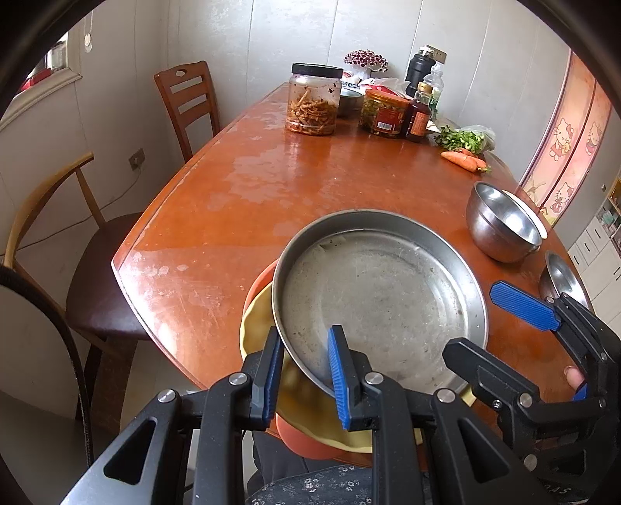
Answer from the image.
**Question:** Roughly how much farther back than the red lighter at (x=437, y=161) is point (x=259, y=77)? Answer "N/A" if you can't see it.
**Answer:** N/A

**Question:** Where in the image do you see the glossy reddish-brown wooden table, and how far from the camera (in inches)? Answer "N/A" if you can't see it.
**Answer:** (x=280, y=187), 10.6 inches

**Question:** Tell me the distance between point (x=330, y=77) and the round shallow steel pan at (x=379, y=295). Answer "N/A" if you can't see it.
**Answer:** 14.9 inches

